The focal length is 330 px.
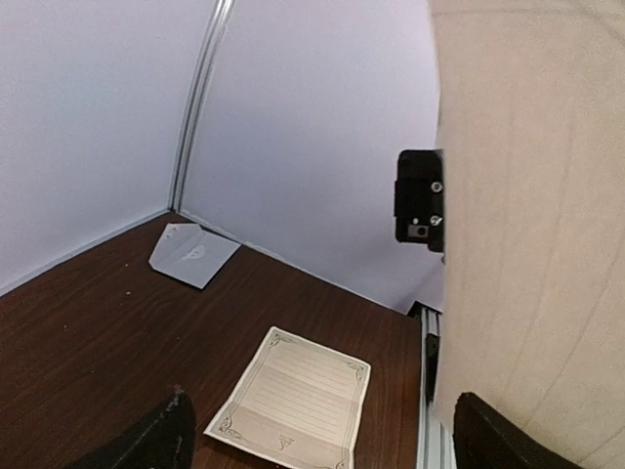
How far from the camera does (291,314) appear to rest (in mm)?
622

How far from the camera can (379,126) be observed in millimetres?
676

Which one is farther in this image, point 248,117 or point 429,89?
point 248,117

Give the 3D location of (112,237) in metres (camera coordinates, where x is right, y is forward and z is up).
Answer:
(-0.458, 0.626, 0.015)

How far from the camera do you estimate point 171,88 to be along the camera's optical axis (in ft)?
2.158

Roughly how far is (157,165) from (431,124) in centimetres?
65.0

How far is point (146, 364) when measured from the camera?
0.404 m

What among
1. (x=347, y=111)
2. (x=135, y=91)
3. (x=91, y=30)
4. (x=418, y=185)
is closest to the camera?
(x=418, y=185)

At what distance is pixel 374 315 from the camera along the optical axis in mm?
706

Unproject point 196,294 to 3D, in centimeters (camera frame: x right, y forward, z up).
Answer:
(-23.1, 57.7, -9.2)

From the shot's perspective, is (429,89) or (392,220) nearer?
(429,89)

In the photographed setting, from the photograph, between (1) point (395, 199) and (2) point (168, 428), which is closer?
(2) point (168, 428)

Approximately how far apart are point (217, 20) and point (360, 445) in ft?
3.062

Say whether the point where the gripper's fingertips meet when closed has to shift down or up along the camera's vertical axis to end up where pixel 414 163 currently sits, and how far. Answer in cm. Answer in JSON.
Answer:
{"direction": "up", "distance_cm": 10.7}

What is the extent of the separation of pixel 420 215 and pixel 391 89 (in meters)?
0.531

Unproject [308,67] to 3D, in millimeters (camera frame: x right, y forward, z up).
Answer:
(-30, 672, 400)

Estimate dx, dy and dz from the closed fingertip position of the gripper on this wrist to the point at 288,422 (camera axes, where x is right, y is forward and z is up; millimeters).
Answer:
(-46, 313, -191)

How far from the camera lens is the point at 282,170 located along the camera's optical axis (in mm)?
767

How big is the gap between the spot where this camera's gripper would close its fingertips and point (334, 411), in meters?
0.400

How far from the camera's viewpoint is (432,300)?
78.0cm

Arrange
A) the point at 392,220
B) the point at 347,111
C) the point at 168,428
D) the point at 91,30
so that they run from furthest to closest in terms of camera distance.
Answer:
the point at 392,220 → the point at 347,111 → the point at 91,30 → the point at 168,428

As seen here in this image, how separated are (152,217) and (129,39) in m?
0.444

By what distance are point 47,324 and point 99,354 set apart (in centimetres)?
10.8

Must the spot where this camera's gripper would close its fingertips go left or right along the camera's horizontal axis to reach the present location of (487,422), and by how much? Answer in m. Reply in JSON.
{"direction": "right", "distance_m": 0.043}

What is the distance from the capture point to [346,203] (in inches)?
29.59

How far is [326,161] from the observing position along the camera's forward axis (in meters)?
0.733

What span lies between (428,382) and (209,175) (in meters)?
0.714
